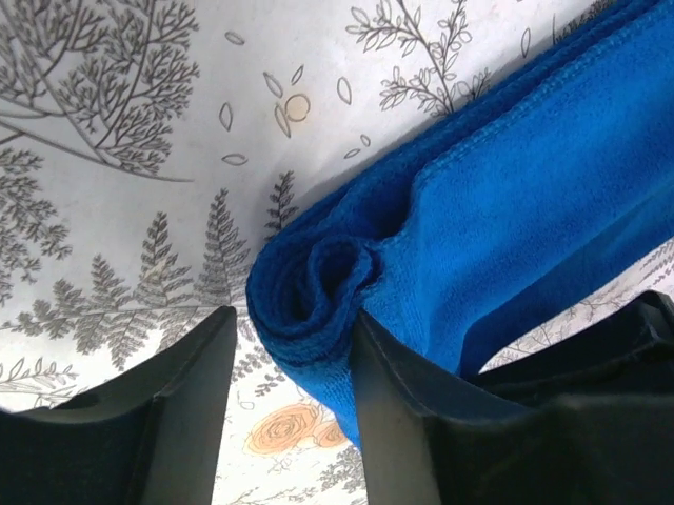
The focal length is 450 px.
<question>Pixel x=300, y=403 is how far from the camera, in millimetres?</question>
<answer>210 millimetres</answer>
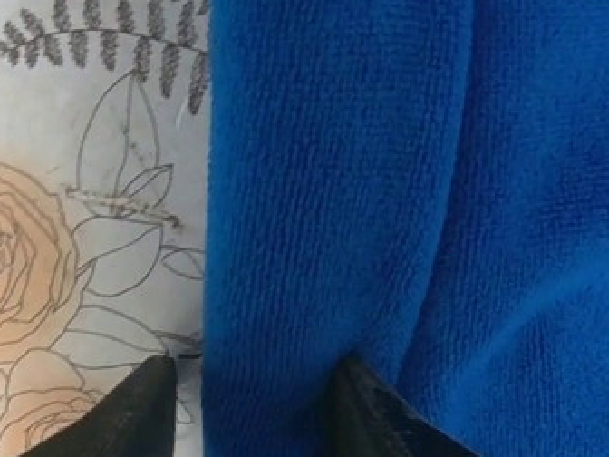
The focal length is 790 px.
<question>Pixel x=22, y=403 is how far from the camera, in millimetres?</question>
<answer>145 millimetres</answer>
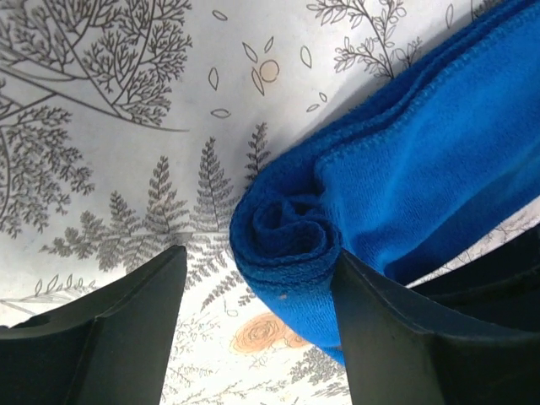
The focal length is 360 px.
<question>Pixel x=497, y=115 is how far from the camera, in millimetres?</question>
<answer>166 millimetres</answer>
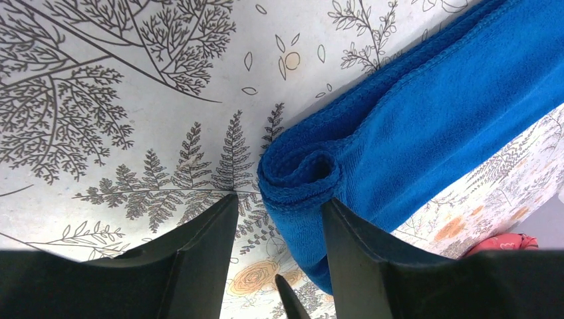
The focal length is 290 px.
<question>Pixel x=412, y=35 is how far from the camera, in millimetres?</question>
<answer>140 millimetres</answer>
